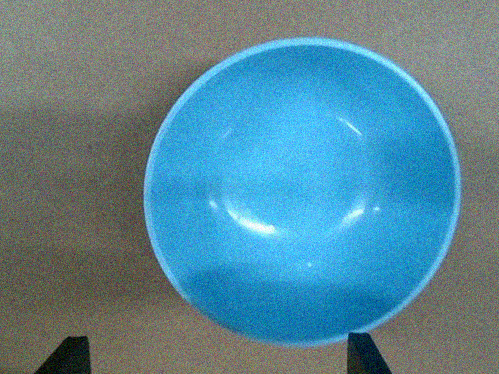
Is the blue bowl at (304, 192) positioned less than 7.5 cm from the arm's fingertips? no
